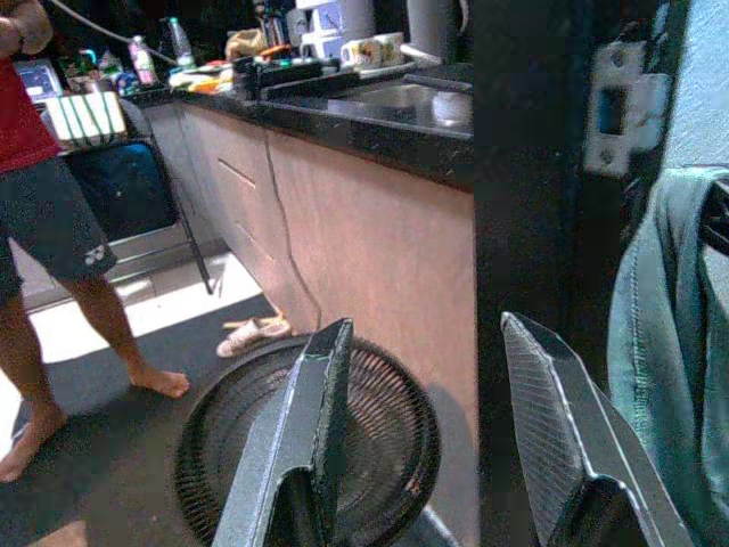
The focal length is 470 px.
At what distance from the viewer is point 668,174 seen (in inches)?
9.91

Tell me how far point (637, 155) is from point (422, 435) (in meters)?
0.450

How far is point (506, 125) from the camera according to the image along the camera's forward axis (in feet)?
1.083

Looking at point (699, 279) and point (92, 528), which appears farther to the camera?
point (92, 528)

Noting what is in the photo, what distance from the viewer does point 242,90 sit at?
103.7 cm

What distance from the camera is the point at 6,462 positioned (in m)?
1.122

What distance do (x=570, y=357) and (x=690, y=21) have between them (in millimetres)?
244

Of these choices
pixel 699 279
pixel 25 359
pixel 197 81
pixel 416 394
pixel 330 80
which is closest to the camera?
pixel 699 279

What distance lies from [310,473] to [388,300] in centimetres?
67.0

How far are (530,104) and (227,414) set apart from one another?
0.484 metres

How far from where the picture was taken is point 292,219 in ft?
3.424

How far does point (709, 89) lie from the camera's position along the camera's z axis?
23.9 centimetres

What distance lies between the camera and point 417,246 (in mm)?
597

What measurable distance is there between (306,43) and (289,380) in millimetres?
1356

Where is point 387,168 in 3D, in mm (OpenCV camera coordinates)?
(25, -132, 577)

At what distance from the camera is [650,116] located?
25.0 cm

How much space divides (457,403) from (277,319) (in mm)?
895

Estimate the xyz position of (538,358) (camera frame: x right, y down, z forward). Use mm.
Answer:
(32, 16, 86)

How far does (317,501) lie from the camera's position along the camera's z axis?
0.222ft

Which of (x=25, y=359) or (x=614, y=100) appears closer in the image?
(x=614, y=100)

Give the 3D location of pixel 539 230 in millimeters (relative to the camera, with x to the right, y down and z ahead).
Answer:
(123, -30, 330)

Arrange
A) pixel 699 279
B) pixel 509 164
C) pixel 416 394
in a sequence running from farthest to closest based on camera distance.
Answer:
pixel 416 394, pixel 509 164, pixel 699 279
